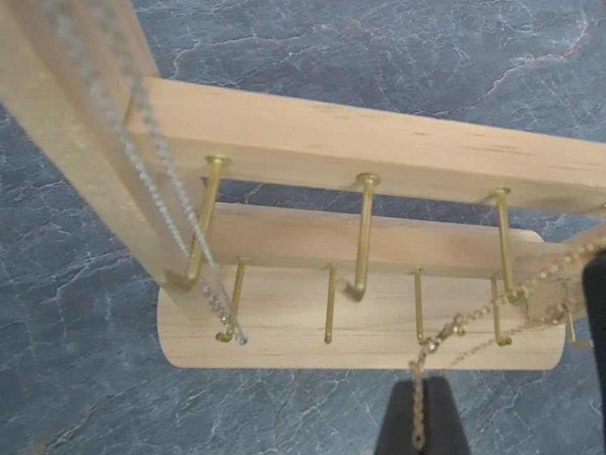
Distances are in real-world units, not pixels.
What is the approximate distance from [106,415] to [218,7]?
10.64 inches

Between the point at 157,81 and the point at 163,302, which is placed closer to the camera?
the point at 157,81

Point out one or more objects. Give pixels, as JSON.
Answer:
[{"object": "thin silver chain", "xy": [140, 101]}]

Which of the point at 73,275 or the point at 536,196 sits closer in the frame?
the point at 536,196

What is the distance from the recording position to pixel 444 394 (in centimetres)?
8.9

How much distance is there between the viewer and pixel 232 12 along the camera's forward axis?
0.352 metres

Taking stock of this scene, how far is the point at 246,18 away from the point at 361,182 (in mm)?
282

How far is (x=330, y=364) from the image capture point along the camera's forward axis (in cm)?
27.0

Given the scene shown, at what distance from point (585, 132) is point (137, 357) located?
371mm

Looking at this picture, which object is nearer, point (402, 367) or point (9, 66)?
point (9, 66)

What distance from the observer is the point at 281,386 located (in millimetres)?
269

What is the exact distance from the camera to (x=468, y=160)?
110 millimetres

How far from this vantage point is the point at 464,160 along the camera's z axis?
11.0cm

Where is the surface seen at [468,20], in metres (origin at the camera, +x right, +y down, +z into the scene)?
(0.157, -0.185, 0.366)

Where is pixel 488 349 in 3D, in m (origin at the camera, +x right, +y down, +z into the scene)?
(0.118, 0.073, 0.264)

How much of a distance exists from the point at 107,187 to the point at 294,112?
0.158 feet

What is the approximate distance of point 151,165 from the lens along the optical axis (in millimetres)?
120

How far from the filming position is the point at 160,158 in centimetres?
11.8
